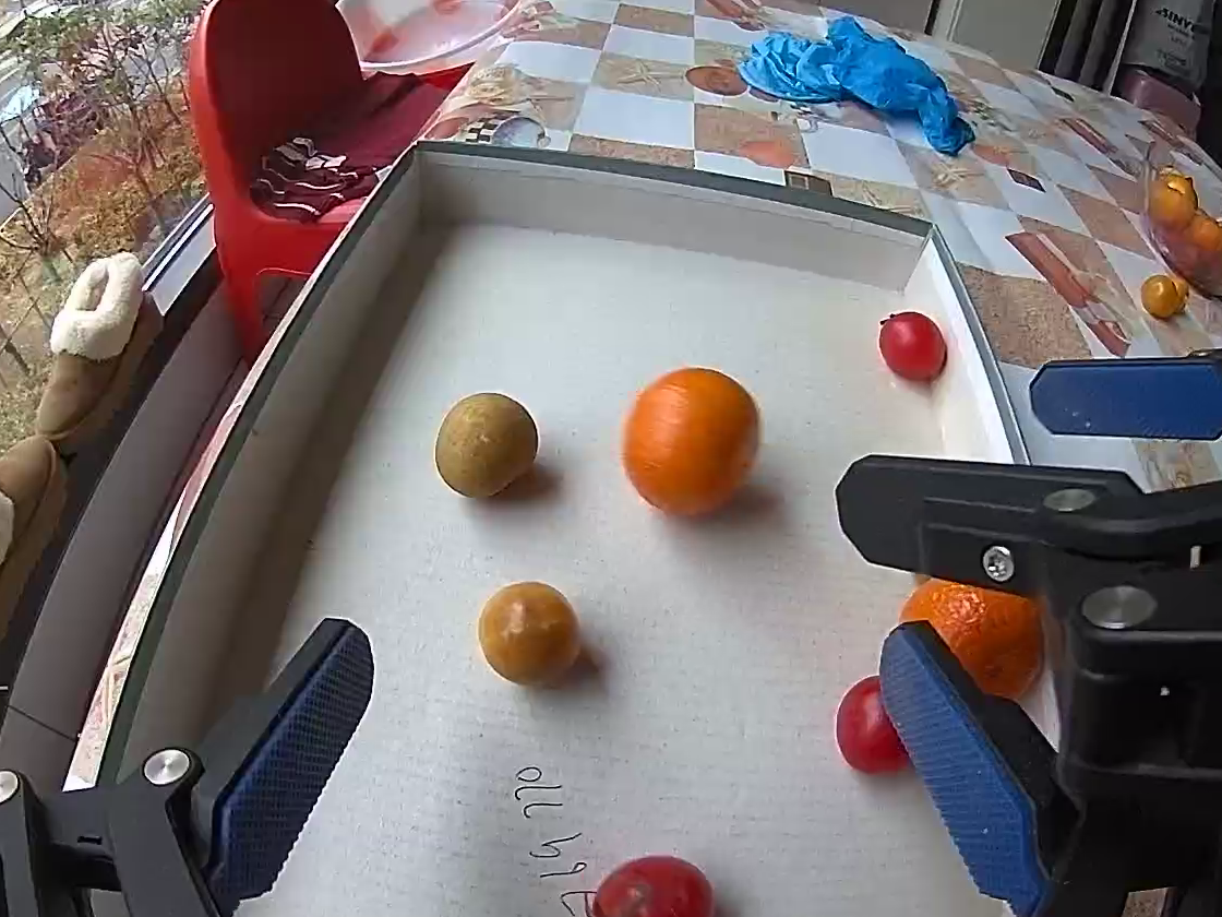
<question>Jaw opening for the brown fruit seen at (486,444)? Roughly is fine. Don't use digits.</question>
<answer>Three centimetres</answer>
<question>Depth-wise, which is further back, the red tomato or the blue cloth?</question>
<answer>The blue cloth</answer>
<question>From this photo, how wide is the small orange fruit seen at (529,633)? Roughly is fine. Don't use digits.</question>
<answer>Two centimetres</answer>
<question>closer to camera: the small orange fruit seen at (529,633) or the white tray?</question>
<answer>The small orange fruit</answer>
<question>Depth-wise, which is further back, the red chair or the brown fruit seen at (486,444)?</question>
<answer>The red chair</answer>
